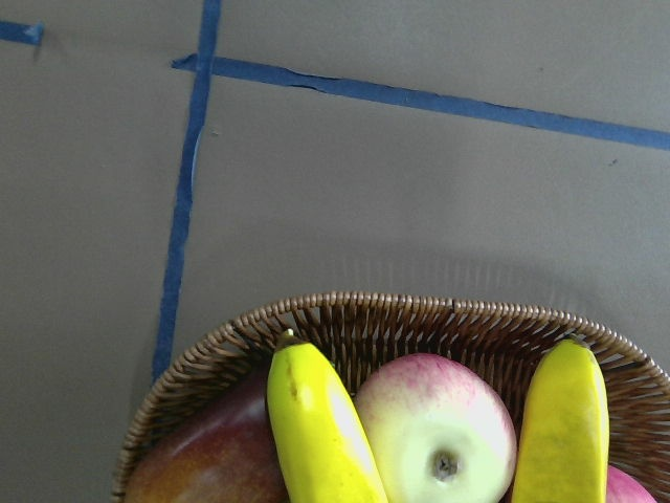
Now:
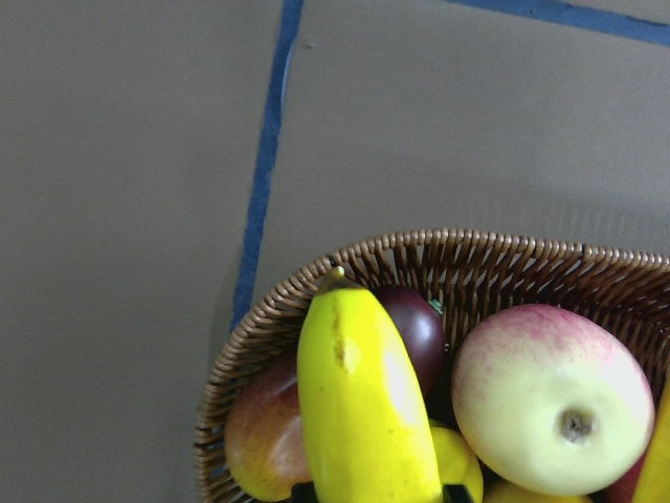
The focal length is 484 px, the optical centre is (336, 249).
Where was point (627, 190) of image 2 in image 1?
[500, 247]
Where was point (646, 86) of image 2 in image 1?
[507, 159]
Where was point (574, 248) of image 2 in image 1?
[445, 303]
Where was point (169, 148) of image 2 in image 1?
[89, 226]
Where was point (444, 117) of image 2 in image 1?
[336, 191]
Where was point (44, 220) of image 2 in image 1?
out of view
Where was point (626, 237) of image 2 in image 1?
[503, 286]
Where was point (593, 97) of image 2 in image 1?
[462, 170]
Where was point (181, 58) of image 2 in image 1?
[99, 146]
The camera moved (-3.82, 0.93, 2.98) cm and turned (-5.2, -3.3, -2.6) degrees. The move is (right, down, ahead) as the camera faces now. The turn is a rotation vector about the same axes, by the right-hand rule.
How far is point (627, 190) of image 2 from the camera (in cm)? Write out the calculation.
In image 1: (500, 247)
Lens distortion: small
With the camera's turn undone = (500, 247) rotated by (5.2, 3.3, 2.6) degrees = (533, 211)
Shift in x = 533 - 627 = -94 px
Pixels from centre = 533 - 336 = 197 px
Depth = (focal length · move right - pixels from centre · move ahead) / shift = (484 · (-3.82) - 197 · 2.98) / (-94) = (-1848.88 - 587.06) / (-94) = -2435.94 / (-94) = 25.9 cm
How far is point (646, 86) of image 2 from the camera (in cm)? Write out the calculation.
In image 1: (507, 159)
Lens distortion: small
With the camera's turn undone = (507, 159) rotated by (5.2, 3.3, 2.6) degrees = (548, 119)
Shift in x = 548 - 646 = -98 px
Pixels from centre = 548 - 336 = 212 px
Depth = (focal length · move right - pixels from centre · move ahead) / shift = (484 · (-3.82) - 212 · 2.98) / (-98) = (-1848.88 - 631.76) / (-98) = -2480.64 / (-98) = 25.3 cm
